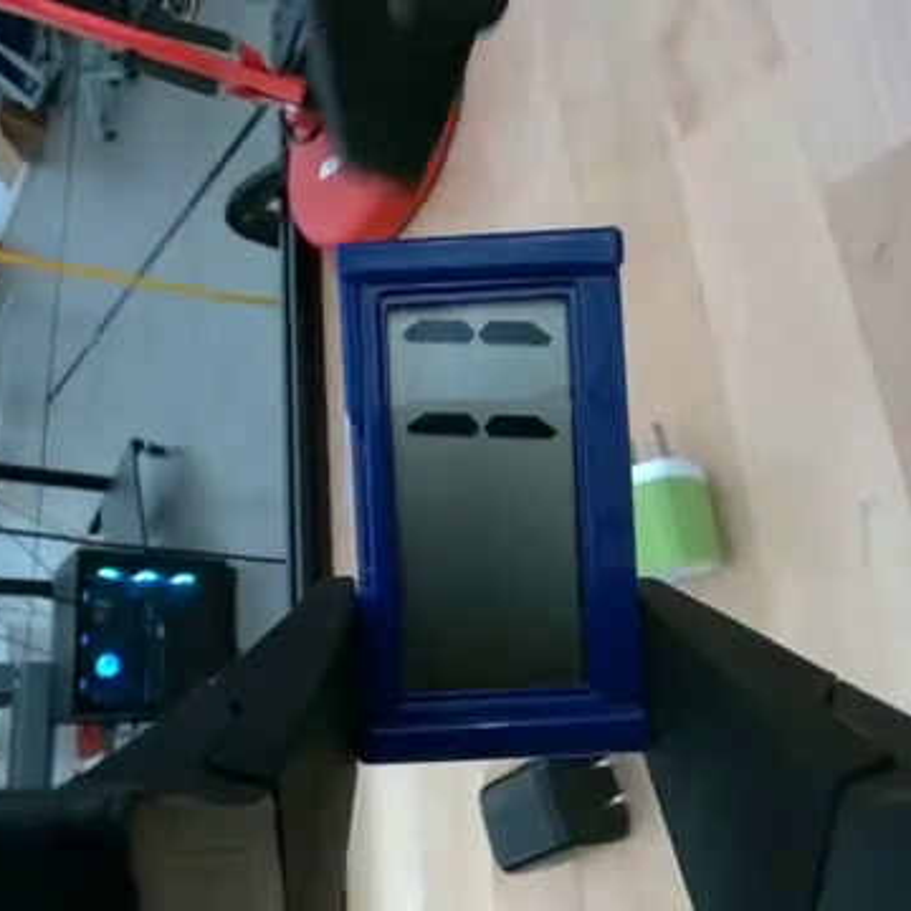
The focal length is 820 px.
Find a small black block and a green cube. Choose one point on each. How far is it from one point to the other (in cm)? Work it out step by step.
Small black block: pixel (552, 811), depth ≈ 26.7 cm
Green cube: pixel (674, 517), depth ≈ 25.2 cm
Offset across the image ≈ 10.3 cm
Depth offset = 26.7 - 25.2 = 1.5 cm
Total distance = √(offset across the image² + depth offset²) = √(10.3² + 1.5²) = 10.4 cm
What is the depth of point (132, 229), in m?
3.776
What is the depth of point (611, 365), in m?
0.096
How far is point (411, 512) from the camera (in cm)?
9.7
